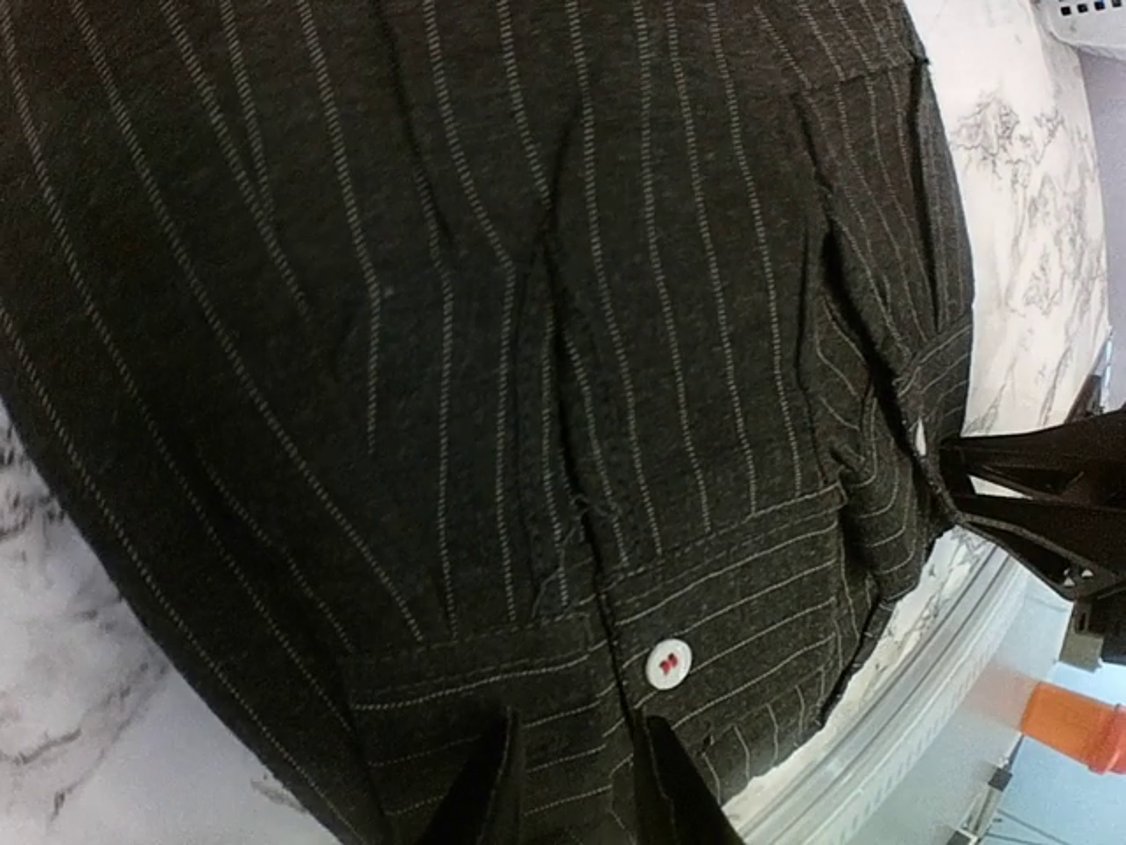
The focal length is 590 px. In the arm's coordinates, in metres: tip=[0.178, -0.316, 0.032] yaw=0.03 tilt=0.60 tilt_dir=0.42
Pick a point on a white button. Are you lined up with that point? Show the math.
White button: at (671, 661)
Going straight down, the gripper lands at: (546, 710)
Gap right in the image ~ 0.029 m
Gap up in the image ~ 0.000 m
Image right, in the arm's axes = (cos(yaw), sin(yaw)) = (cos(0.03), sin(0.03)) = (1.000, 0.030)
Image up, in the arm's axes = (-sin(yaw), cos(yaw)) = (-0.030, 1.000)
Move = gap right * image right + gap up * image up = 0.029 * (1.000, 0.030) + 0.000 * (-0.030, 1.000) = (0.029, 0.001) m
Goal = tip + move = (0.178, -0.316) + (0.029, 0.001) = (0.207, -0.315) m
Length of the move = sqrt(0.029**2 + 0.001**2) = 0.029 m
Lined up (within 0.02 m)? 0.029 >= 0.02, so no
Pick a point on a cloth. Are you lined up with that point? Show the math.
Cloth: at (467, 352)
Going straight down, the gripper lands at: (546, 710)
Gap right in the image ~ -0.010 m
Gap up in the image ~ 0.065 m
Image right, in the arm's axes = (cos(yaw), sin(yaw)) = (cos(0.03), sin(0.03)) = (1.000, 0.030)
Image up, in the arm's axes = (-sin(yaw), cos(yaw)) = (-0.030, 1.000)
Move = gap right * image right + gap up * image up = -0.010 * (1.000, 0.030) + 0.065 * (-0.030, 1.000) = (-0.012, 0.065) m
Goal = tip + move = (0.178, -0.316) + (-0.012, 0.065) = (0.166, -0.251) m
Length of the move = sqrt((-0.012)**2 + 0.065**2) = 0.066 m
Lined up (within 0.02 m)? 0.066 >= 0.02, so no
